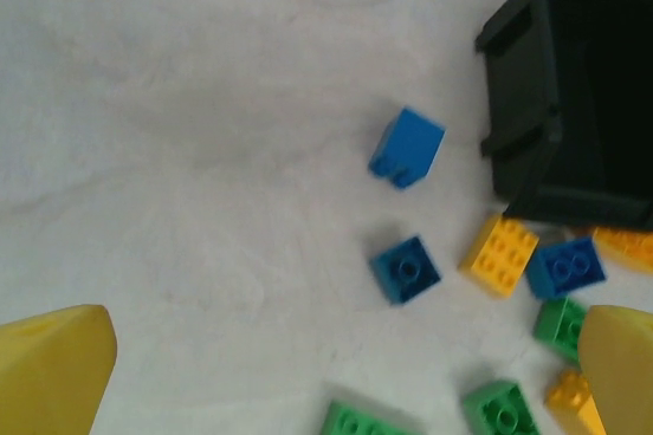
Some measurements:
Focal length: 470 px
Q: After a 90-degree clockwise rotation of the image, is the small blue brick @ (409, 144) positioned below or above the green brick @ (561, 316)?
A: above
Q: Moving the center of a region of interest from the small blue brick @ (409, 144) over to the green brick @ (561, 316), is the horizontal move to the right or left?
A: right
